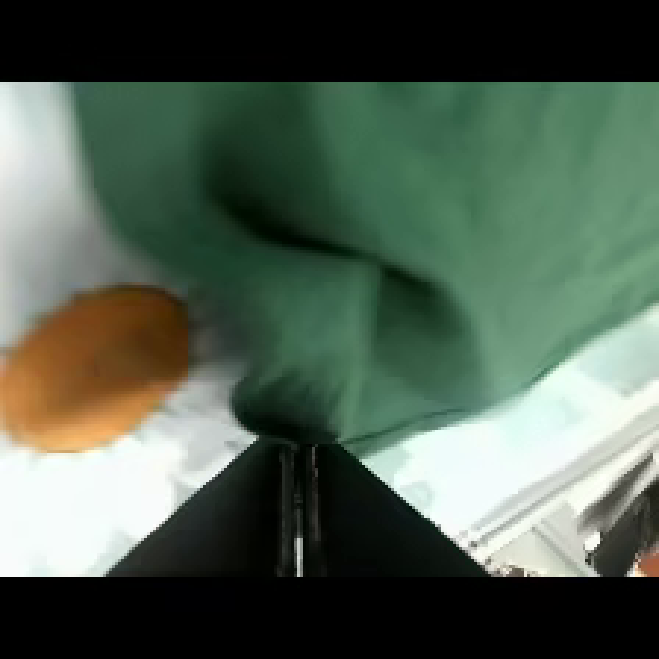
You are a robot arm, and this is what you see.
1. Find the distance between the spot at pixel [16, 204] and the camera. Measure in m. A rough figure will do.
about 0.10 m
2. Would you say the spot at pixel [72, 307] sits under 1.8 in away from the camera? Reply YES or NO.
NO
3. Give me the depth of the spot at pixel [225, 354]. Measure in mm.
about 146 mm
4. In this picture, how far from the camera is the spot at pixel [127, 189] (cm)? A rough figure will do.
about 11 cm
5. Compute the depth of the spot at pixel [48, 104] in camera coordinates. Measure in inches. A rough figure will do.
about 4 in
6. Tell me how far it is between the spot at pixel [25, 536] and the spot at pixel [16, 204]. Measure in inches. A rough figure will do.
about 3 in
